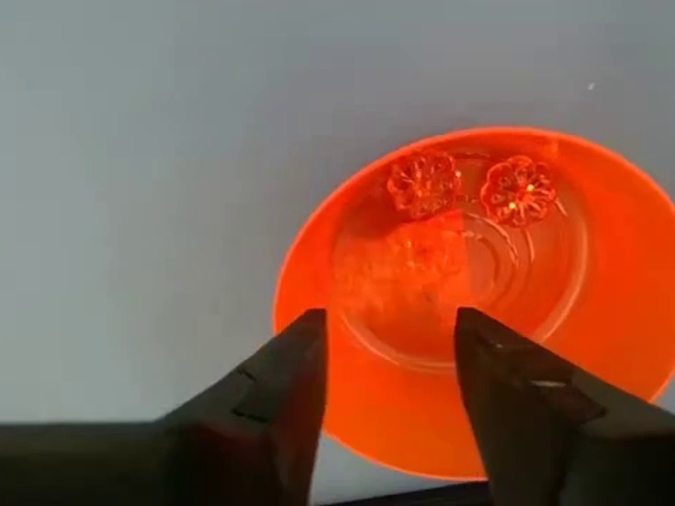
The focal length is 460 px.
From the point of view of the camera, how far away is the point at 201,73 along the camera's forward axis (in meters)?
0.15

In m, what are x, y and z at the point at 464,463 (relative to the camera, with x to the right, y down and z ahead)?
(0.044, 0.073, 0.157)

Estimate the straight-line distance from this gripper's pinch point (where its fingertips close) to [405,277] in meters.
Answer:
0.06

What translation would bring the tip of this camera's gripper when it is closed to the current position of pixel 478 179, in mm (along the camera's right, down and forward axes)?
(33, -42, 41)

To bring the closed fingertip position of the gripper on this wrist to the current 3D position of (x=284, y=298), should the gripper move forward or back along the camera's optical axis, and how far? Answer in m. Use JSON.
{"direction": "forward", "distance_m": 0.019}

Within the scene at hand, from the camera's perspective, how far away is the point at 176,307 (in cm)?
19.2

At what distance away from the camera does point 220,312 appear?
7.53 inches

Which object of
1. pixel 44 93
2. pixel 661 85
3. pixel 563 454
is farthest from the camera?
pixel 44 93

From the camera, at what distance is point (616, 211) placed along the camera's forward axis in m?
0.13

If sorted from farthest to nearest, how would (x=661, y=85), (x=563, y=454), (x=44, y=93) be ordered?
(x=44, y=93), (x=661, y=85), (x=563, y=454)

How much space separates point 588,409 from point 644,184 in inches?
2.87

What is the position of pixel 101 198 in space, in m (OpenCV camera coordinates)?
(-0.089, -0.020, 0.174)

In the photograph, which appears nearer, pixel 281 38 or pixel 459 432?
pixel 281 38

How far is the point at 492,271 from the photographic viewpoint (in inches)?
6.64

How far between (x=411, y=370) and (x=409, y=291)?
0.111ft

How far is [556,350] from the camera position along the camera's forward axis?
16.4 cm

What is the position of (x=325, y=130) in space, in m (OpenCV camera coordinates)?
(-0.004, -0.042, 0.154)

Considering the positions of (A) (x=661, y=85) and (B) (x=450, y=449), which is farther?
(B) (x=450, y=449)

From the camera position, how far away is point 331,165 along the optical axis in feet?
0.52

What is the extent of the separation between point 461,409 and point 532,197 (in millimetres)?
84

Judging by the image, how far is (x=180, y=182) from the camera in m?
0.17

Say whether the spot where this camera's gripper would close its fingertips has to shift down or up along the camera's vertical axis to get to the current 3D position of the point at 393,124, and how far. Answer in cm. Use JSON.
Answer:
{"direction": "up", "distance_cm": 6.1}

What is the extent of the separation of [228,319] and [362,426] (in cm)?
7.2

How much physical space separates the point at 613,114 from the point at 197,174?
14.2 cm

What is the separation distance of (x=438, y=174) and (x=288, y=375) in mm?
99

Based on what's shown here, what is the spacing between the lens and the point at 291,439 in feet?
0.20

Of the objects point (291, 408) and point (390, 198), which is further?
point (390, 198)
